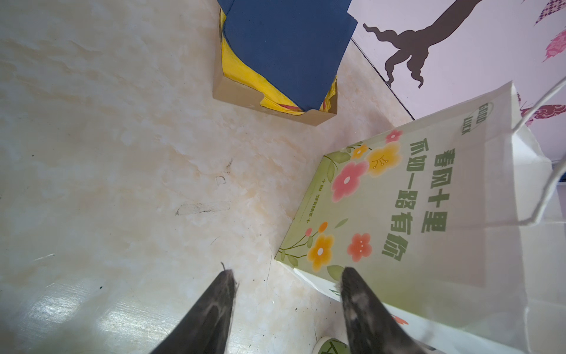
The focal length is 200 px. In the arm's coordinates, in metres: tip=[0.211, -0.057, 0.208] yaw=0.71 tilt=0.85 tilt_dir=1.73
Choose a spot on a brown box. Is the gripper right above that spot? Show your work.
Brown box: at (233, 92)
Spot straight below the gripper: (206, 241)
Offset right in the image: about 0.015 m
Offset up in the image: about 0.193 m
Image right, in the arm's axes = (cos(yaw), sin(yaw)) = (cos(0.71), sin(0.71)) = (0.758, 0.652)
Image up, in the arm's axes = (-sin(yaw), cos(yaw)) = (-0.652, 0.758)
Move = offset right * image right + offset up * image up = 0.015 * (0.758, 0.652) + 0.193 * (-0.652, 0.758) = (-0.114, 0.156) m
New position = tip + move = (0.211, -0.057) + (-0.114, 0.156) = (0.097, 0.099) m
Distance to move = sqrt((-0.114)^2 + 0.156^2) = 0.193 m
Lined up (within 0.02 m)? 0.193 >= 0.02, so no
